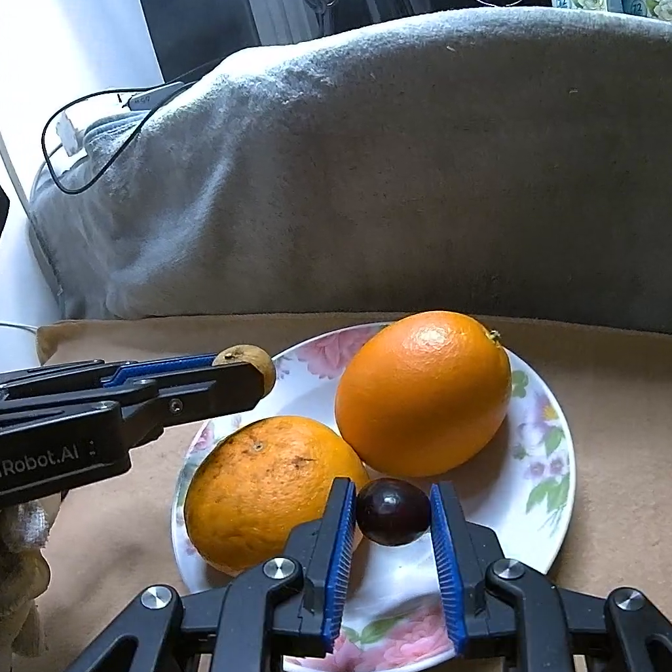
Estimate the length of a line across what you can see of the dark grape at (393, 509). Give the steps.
Real size ≈ 2.0 cm
Edges: (393, 479), (393, 546)
Size in pixels = 546 − 479 = 67 px
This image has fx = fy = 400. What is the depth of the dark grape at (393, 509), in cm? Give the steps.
Distance from the camera = focal length × real size ÷ size in pixels = 400 × 2.0 ÷ 67 = 11.9 cm
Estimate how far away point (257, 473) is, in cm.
13.0
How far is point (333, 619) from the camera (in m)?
0.07
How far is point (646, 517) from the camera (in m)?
0.14
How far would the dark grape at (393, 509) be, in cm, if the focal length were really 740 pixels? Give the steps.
Distance from the camera = focal length × real size ÷ size in pixels = 740 × 2.0 ÷ 67 = 22.1 cm
